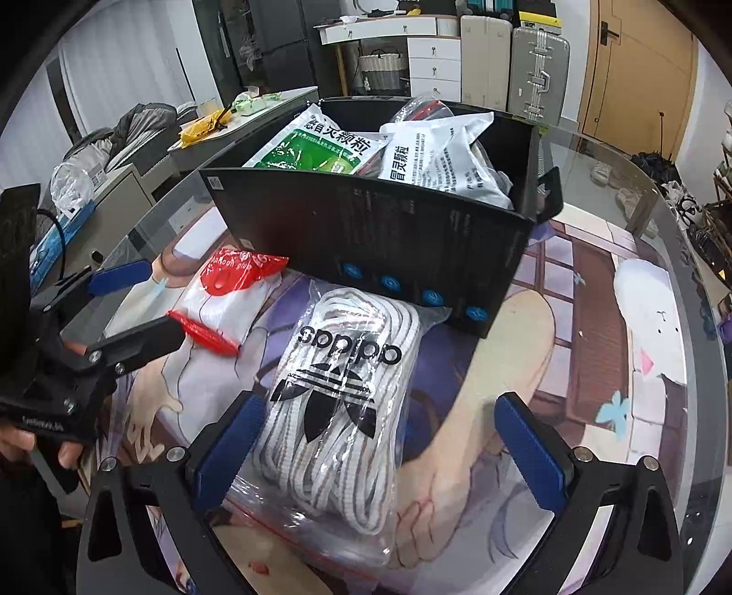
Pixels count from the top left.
* **camera range to point column 358, row 133:** 0.137 m.
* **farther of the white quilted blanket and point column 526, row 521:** White quilted blanket not found.
* **camera depth of point column 581, row 117:** 1.297 m.
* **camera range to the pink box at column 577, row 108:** No pink box in this image.
* **the box at column 389, row 243 z distance from camera:** 0.112 m.
* **the red-and-white bag camera depth:** 0.137 m.
